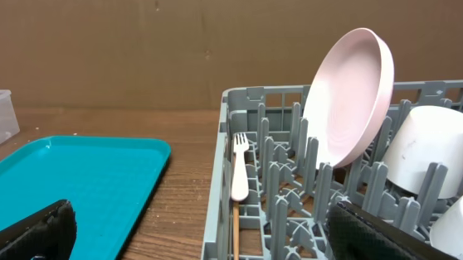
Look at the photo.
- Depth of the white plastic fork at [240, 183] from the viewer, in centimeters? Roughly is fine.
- Approximately 35 centimetres
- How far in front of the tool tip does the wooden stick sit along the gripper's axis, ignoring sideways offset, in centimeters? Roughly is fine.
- Approximately 18 centimetres
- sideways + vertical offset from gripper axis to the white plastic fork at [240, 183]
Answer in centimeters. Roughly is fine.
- 5 centimetres right; 15 centimetres down
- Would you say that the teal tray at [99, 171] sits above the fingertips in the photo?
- Yes
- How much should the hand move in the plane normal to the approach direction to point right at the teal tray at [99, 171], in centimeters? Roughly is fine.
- 17 centimetres left; 20 centimetres down
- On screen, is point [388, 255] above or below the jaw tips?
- Below
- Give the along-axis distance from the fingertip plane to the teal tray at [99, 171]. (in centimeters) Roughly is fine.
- Approximately 30 centimetres
